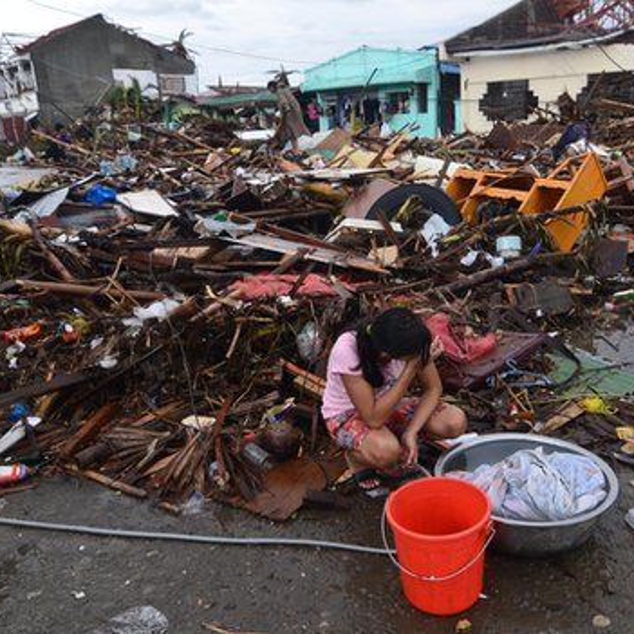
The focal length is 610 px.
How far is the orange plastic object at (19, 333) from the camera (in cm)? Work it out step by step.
Edge pixels: (2, 337), (43, 326)
Actual span ≈ 35.6 cm
Apparent span = √((43 - 2)² + (337 - 326)²) = 42 px
Distance from the camera = focal length · actual span / apparent span = 610 · 35.6 / 42 = 517.0 cm
